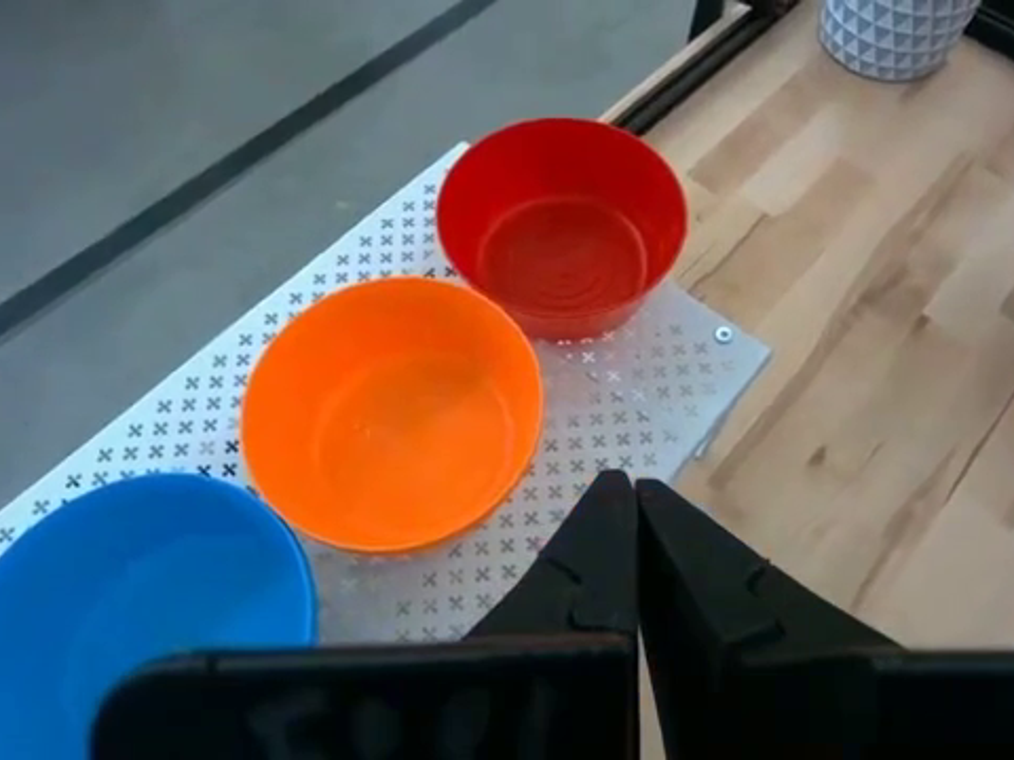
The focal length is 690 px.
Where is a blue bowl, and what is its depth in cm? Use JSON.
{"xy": [157, 571], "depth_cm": 27.7}
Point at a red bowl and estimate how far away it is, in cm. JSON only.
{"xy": [560, 210], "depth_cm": 37.3}
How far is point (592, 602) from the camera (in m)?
0.065
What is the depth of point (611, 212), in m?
0.372
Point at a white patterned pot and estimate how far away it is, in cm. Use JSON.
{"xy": [890, 39], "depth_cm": 59.9}
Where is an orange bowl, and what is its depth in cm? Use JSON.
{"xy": [396, 397], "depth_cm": 31.6}
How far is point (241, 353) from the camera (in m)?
0.335
